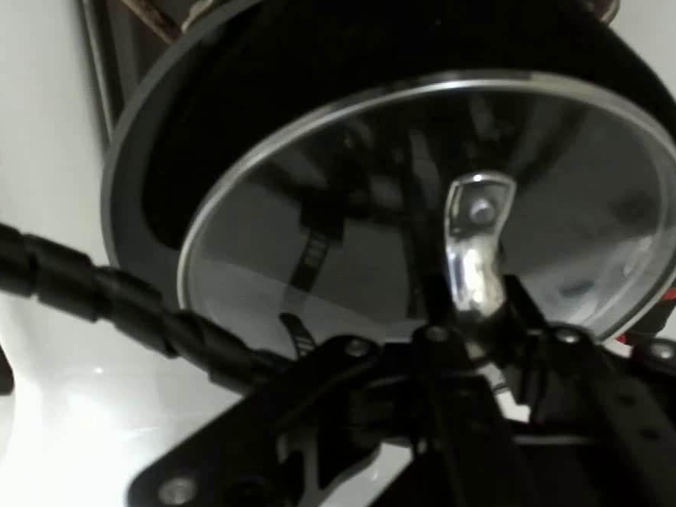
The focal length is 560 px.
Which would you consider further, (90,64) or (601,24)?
(90,64)

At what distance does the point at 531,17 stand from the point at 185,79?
0.342ft

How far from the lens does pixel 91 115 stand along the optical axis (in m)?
0.26

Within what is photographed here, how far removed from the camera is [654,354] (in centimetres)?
11.4

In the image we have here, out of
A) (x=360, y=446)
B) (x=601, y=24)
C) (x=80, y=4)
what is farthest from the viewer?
(x=80, y=4)

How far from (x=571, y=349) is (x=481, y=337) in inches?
1.17

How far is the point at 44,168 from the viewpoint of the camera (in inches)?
10.62

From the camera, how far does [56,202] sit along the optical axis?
11.14 inches

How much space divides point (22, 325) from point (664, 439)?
330 mm

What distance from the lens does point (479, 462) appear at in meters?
0.08

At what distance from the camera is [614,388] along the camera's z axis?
3.84 inches

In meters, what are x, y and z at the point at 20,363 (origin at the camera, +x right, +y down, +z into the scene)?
(-0.187, 0.065, 0.342)

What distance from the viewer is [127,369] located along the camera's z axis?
36.8cm

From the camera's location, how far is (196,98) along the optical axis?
0.18 metres

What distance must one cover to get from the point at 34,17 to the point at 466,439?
0.23 meters

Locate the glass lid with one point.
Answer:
[400, 213]

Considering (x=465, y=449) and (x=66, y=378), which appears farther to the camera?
(x=66, y=378)

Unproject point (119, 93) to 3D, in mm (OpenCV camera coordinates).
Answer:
(-97, -71, 255)
